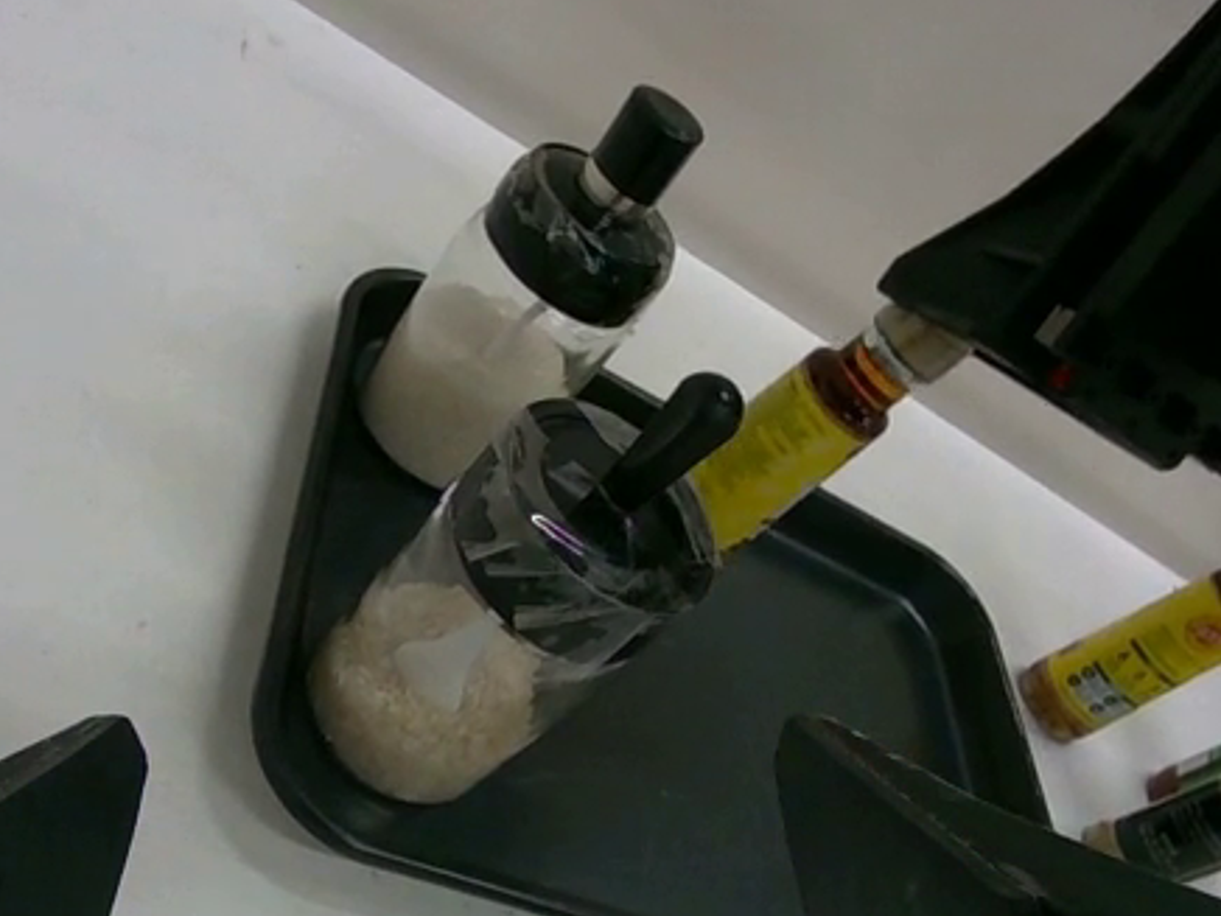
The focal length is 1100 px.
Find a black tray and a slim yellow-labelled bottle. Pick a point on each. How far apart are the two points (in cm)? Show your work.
Black tray: at (637, 827), depth ≈ 35.8 cm
Slim yellow-labelled bottle: at (1129, 662), depth ≈ 51.2 cm
Difference in the image plane ≈ 25.9 cm
Depth difference = 51.2 - 35.8 = 15.4 cm
Distance = sqrt(difference in the image plane^2 + depth difference^2) = sqrt(25.9^2 + 15.4^2) = 30.1 cm
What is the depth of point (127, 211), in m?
0.382
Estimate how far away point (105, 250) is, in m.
0.366
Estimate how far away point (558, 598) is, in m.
0.244
